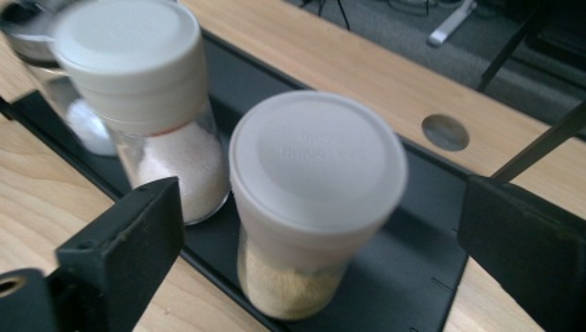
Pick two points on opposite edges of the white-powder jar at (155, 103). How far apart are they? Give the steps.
Actual span: about 5.1 cm
Edge pixels: (110, 130), (206, 73)
Apparent span = sqrt((206 - 110)^2 + (130 - 73)^2) = 112 px
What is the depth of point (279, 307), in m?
0.17
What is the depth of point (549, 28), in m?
0.95
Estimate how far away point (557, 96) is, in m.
1.44
